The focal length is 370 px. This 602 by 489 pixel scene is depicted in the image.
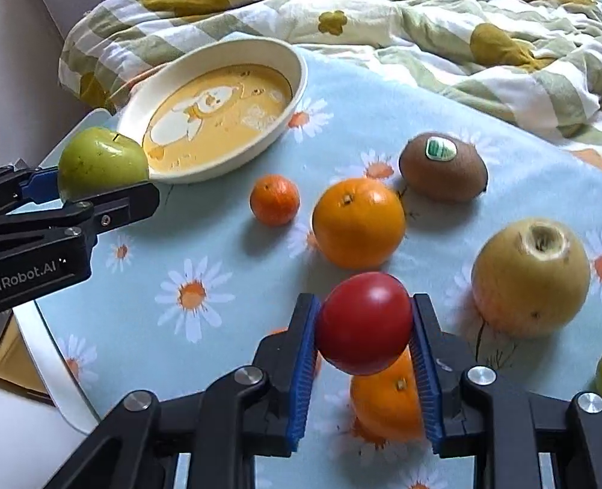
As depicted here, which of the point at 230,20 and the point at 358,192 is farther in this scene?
the point at 230,20

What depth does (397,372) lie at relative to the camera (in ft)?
0.550

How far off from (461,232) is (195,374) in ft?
0.683

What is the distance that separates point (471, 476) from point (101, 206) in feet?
0.777

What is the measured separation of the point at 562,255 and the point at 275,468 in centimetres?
20.4

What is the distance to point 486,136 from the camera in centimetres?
27.5

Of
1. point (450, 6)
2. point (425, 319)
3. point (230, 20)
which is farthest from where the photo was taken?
point (230, 20)

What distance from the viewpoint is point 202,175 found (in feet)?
0.934

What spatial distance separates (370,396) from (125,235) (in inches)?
9.78

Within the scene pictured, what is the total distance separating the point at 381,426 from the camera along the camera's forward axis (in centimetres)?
16.5

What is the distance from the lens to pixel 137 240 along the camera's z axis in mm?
301

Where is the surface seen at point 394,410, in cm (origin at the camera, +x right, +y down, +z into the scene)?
(4.2, 8.0, 16.0)

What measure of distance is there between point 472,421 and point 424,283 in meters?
0.174

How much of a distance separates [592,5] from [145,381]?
1.168 meters

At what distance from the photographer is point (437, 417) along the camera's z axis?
0.067m

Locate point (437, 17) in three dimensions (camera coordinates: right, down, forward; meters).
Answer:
(0.264, -0.462, 0.611)

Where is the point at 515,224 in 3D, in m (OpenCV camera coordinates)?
(0.120, -0.009, 0.182)

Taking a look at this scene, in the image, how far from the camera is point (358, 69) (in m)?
0.351

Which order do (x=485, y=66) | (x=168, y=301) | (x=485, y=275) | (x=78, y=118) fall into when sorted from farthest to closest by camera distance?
(x=78, y=118)
(x=485, y=66)
(x=168, y=301)
(x=485, y=275)

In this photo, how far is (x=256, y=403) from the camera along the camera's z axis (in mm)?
75

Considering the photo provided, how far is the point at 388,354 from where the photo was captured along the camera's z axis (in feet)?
0.338

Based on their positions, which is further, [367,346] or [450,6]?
[450,6]

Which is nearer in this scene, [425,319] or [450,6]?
[425,319]
